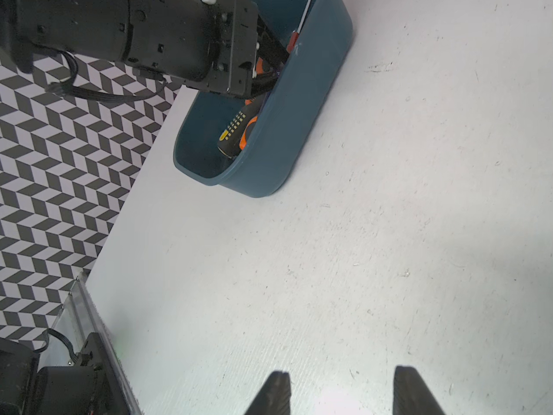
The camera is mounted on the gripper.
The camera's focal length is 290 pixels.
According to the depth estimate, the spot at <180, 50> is 22.1 cm from the camera.
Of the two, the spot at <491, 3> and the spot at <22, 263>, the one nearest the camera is the spot at <491, 3>.
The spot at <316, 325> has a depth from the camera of 22.3 cm.
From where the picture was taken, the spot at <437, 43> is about 23.2 cm away.
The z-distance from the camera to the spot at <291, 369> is 22.5 cm.
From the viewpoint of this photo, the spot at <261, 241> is 29.9 cm away.
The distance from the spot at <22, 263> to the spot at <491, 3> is 74.5 cm.
